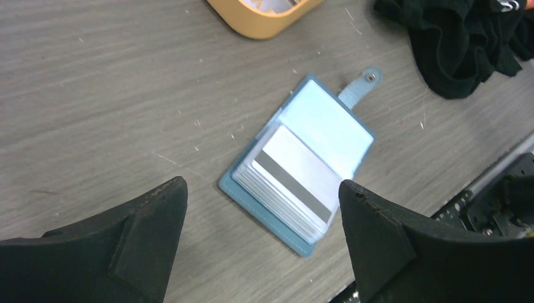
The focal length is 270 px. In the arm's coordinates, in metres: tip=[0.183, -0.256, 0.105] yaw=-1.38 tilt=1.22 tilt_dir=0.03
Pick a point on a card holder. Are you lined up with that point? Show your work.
Card holder: pixel (314, 132)
Spot straight below the gripper: (221, 205)
Gap right in the image ~ 0.087 m
Gap up in the image ~ 0.075 m
Image right, in the arm's axes = (cos(yaw), sin(yaw)) = (cos(-1.38), sin(-1.38)) = (0.190, -0.982)
Image up, in the arm's axes = (-sin(yaw), cos(yaw)) = (0.982, 0.190)
Move = gap right * image right + gap up * image up = 0.087 * (0.190, -0.982) + 0.075 * (0.982, 0.190) = (0.090, -0.071) m
New position = tip + move = (0.183, -0.256) + (0.090, -0.071) = (0.273, -0.327) m
Length of the move = sqrt(0.090**2 + (-0.071)**2) = 0.115 m
Lined up (within 0.02 m)? 0.115 >= 0.02, so no
